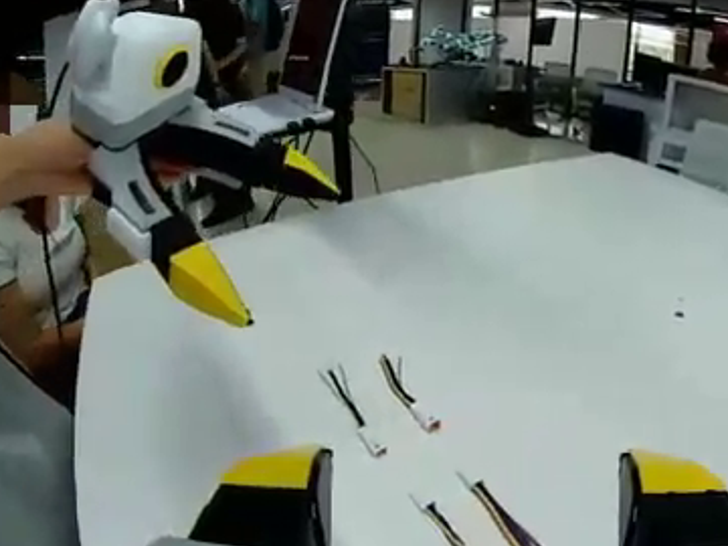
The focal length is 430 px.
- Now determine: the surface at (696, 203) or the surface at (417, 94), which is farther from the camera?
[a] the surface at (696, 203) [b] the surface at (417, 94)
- b
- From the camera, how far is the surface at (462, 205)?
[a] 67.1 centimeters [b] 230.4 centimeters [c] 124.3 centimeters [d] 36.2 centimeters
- a
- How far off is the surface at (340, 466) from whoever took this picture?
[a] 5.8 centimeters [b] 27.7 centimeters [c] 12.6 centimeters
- b
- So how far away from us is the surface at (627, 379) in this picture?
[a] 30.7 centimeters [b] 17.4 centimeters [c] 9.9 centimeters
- a
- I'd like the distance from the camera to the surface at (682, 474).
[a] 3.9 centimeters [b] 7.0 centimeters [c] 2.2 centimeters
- b
